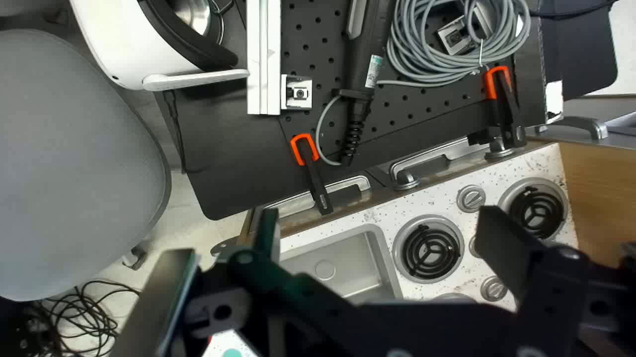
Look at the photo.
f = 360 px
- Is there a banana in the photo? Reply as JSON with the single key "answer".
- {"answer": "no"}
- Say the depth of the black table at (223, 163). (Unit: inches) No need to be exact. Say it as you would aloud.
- Nineteen inches
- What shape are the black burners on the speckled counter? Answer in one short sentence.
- They are round.
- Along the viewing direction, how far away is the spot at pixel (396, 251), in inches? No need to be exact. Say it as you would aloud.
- Twenty-six inches
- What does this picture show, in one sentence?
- It is a view from above of a dark work surface with tools and cables on it, beside a toy-like kitchen counter and a grey chair, with dark gripper parts at the bottom edge.
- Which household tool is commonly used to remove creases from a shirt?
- A clothes iron
